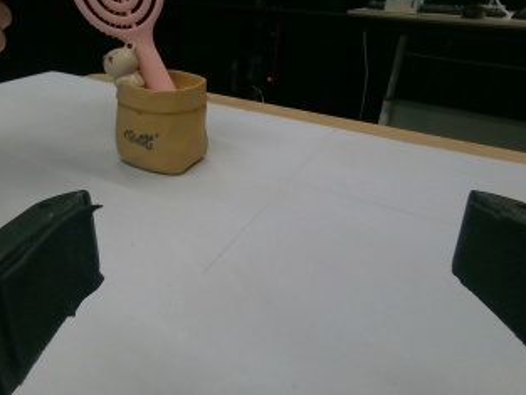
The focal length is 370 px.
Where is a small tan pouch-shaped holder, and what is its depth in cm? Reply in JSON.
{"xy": [162, 138], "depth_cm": 30.7}
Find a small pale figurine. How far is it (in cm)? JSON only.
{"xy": [120, 63], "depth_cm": 29.4}
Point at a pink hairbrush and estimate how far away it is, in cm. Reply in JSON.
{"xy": [128, 22], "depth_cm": 29.4}
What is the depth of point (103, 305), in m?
0.199
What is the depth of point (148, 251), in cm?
23.8
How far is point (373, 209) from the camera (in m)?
0.287
